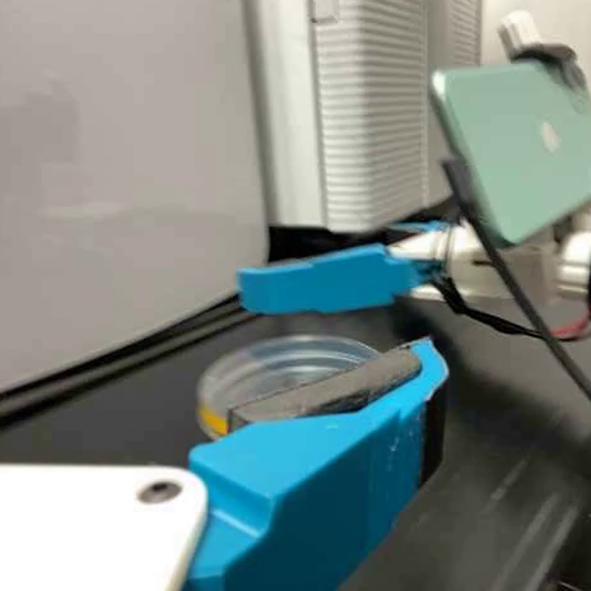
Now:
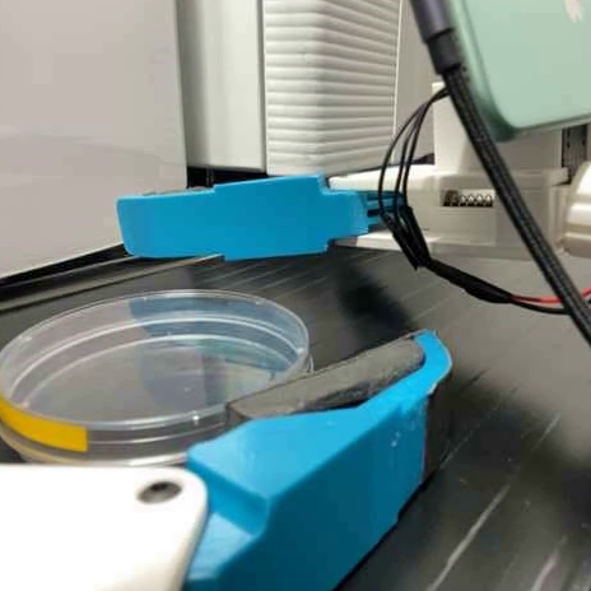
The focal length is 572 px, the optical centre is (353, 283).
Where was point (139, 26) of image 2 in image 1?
[232, 132]
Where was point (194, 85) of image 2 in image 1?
[266, 165]
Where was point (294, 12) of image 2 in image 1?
[346, 108]
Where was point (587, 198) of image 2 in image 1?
[572, 263]
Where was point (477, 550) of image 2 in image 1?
[508, 490]
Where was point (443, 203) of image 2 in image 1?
[474, 265]
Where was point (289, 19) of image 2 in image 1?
[342, 113]
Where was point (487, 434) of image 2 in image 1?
[513, 425]
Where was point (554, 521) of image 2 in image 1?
[556, 473]
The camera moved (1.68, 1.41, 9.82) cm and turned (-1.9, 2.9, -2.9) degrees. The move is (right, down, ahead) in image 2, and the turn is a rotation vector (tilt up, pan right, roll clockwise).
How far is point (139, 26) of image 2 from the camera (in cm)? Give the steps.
Match in image 1: (232, 132)
Lens distortion: small
With the camera's turn undone = (232, 132) rotated by (1.9, -2.9, 2.9) degrees = (209, 103)
Disparity in y = 103 - 26 = 77 px
Pixels from centre = 103 - 283 = -180 px
Depth = (focal length × move down - pixels from centre × move ahead) / disparity = (572 × 1.41 - (-180) × 9.82) / 77 = (806.52 - (-1767.6)) / 77 = 2574.12 / 77 = 33.4 cm
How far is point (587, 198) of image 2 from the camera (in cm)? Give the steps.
Match in image 1: (572, 263)
Lens distortion: small
With the camera's turn undone = (572, 263) rotated by (1.9, -2.9, 2.9) degrees = (541, 255)
Disparity in y = 255 - 198 = 57 px
Pixels from centre = 255 - 283 = -28 px
Depth = (focal length × move down - pixels from centre × move ahead) / disparity = (572 × 1.41 - (-28) × 9.82) / 57 = (806.52 - (-274.96)) / 57 = 1081.48 / 57 = 19.0 cm
